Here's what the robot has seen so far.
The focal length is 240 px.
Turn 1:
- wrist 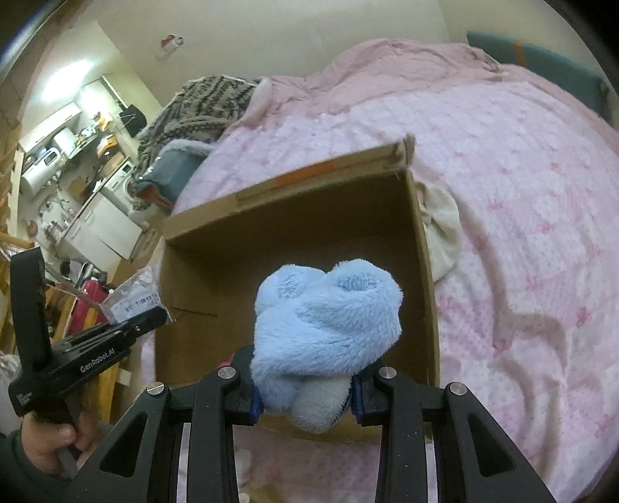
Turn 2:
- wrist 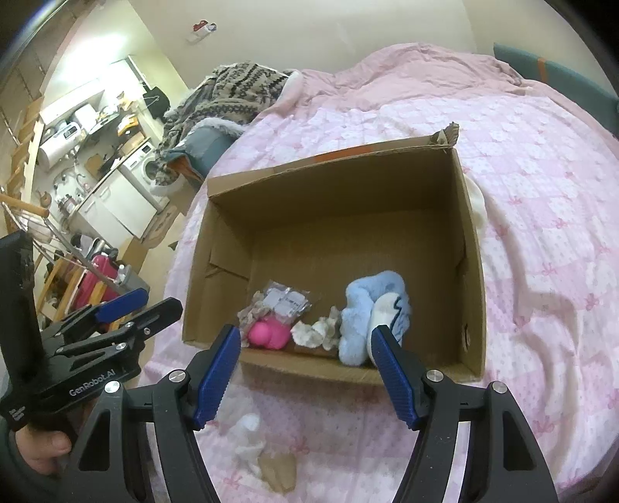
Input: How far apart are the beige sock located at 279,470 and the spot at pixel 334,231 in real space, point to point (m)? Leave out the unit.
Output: 0.286
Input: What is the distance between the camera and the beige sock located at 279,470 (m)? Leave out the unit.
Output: 0.168
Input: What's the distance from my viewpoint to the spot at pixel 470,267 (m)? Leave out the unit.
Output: 0.150
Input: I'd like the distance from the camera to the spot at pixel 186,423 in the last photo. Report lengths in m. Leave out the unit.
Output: 0.056
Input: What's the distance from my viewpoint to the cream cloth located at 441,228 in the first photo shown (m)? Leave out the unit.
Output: 0.251
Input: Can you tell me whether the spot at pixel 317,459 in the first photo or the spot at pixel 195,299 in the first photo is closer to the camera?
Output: spot at pixel 317,459 in the first photo
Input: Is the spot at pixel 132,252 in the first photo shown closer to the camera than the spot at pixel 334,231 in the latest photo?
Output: no
